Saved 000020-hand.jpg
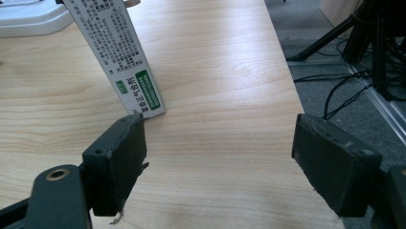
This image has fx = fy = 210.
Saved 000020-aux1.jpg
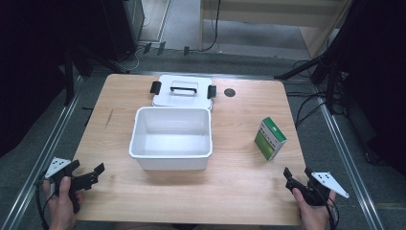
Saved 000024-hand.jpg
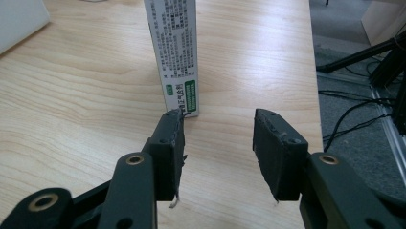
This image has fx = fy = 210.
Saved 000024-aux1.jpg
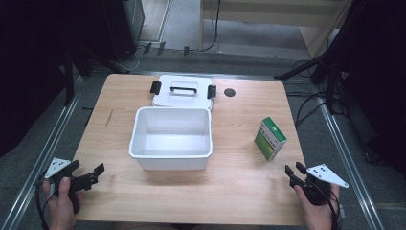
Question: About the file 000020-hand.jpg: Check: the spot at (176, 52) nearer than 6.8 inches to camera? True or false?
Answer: False.

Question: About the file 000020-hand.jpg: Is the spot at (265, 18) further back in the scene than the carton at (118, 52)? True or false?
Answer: True.

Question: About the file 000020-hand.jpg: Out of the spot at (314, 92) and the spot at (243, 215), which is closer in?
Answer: The spot at (243, 215).

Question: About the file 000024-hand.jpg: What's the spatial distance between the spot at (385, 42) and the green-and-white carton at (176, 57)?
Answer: ~50.7 inches.

